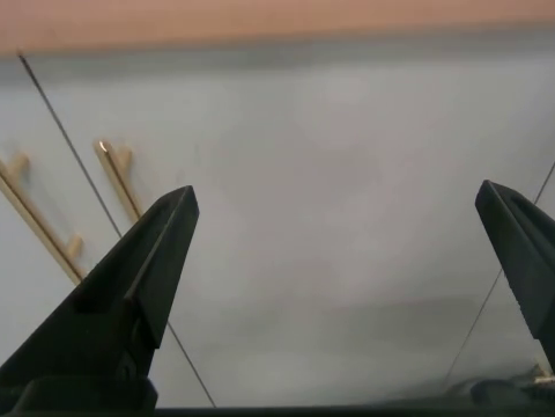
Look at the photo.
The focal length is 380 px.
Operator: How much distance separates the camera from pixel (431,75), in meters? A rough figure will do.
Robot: 0.24 m
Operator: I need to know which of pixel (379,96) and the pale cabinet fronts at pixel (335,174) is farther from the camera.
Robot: the pale cabinet fronts at pixel (335,174)
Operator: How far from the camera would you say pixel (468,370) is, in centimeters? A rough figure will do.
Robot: 63 cm
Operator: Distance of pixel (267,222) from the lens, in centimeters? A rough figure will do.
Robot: 34 cm
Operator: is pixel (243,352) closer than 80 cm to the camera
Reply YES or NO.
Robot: YES
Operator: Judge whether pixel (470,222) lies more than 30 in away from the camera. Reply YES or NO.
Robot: NO
